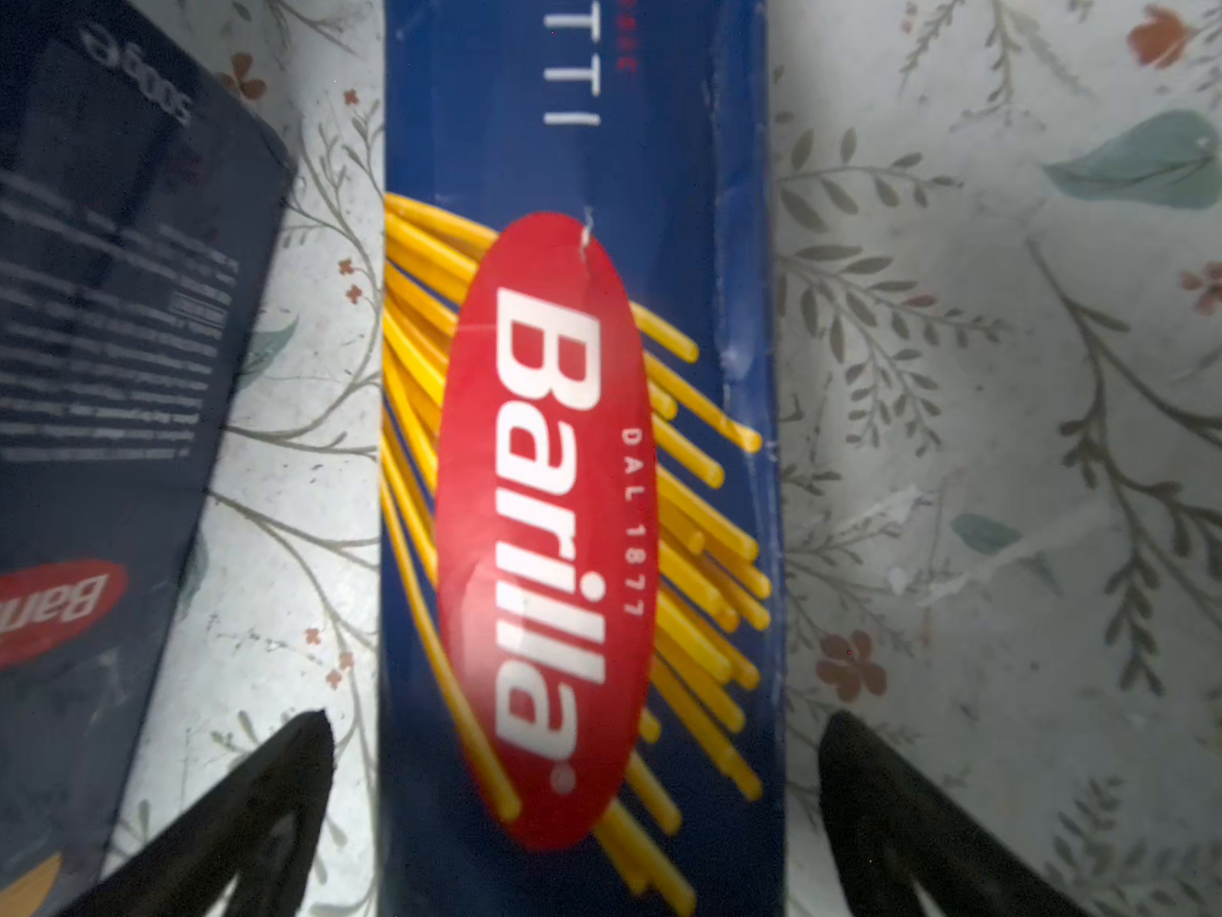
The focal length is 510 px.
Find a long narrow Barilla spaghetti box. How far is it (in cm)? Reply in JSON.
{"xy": [583, 775], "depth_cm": 6.9}
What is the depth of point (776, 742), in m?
0.07
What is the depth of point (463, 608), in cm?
7.2
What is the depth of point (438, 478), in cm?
7.5
